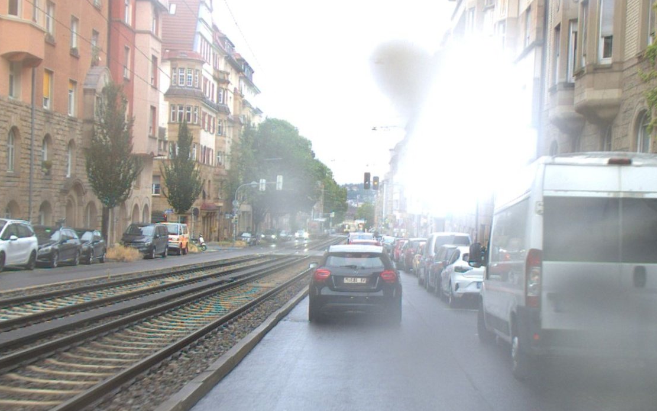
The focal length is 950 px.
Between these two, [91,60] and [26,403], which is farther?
[91,60]

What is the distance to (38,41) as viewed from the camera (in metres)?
44.7

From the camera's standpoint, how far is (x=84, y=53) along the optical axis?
5489 cm

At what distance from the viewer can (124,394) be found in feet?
30.6

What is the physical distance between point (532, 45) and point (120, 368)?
3221cm

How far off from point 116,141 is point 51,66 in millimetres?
5084

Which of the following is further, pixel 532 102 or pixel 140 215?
pixel 140 215

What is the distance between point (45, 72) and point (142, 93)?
18.6 metres

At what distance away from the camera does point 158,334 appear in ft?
53.1

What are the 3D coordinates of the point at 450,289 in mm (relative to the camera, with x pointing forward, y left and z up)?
(23602, -3036, -1993)

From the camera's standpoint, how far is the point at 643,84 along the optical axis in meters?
23.5

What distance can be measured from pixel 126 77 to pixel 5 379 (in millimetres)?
57236

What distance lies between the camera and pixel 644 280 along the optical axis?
10192mm

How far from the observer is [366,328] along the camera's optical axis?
17257 mm

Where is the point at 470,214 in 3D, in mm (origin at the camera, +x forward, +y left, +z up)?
(60566, -9054, -523)

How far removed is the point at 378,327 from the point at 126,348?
5.77 meters

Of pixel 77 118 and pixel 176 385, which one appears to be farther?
pixel 77 118

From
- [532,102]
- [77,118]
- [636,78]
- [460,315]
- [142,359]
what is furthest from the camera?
[77,118]

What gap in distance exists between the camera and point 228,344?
13.9 meters

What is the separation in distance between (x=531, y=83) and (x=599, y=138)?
41.5 ft

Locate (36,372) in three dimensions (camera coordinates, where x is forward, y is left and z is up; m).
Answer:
(10.91, 3.32, -1.81)

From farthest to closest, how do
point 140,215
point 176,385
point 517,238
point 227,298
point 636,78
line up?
point 140,215 > point 227,298 > point 636,78 > point 517,238 > point 176,385

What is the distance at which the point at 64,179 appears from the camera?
171ft
